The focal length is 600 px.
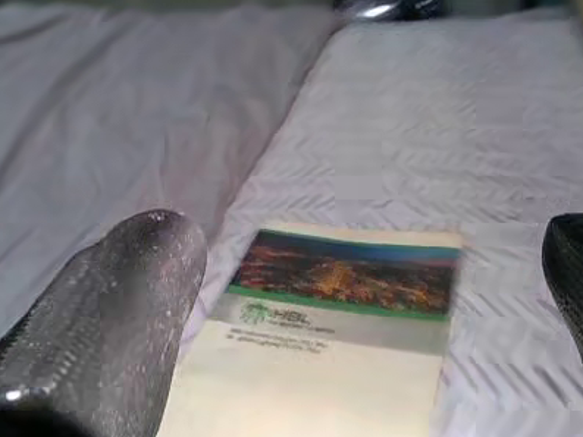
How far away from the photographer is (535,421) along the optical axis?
1.309ft

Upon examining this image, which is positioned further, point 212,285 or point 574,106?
point 574,106

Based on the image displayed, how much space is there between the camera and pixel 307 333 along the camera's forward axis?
1.627 feet

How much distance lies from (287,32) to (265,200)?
0.483m

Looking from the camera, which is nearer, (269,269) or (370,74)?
(269,269)

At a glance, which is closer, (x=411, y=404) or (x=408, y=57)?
(x=411, y=404)

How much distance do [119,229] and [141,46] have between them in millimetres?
1049

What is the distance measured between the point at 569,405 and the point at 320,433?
173 mm

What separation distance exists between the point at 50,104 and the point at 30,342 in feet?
3.019

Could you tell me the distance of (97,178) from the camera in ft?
2.344

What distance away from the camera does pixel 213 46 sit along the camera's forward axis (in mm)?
1029

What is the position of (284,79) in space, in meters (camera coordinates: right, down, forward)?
(-0.011, -0.207, 0.889)

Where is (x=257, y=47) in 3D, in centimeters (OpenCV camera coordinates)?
(-5.7, -28.7, 99.9)

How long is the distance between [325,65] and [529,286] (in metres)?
0.579

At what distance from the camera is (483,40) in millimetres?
977

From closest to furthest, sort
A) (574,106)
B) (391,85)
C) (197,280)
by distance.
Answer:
1. (197,280)
2. (574,106)
3. (391,85)

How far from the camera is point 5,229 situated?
0.642 meters

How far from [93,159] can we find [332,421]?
48.3cm

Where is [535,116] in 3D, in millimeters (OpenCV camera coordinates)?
(316, -132, 749)

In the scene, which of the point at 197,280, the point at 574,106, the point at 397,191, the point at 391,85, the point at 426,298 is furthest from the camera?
the point at 391,85

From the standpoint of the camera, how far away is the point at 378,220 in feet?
1.999

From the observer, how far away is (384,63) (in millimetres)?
946

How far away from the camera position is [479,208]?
60.1 centimetres
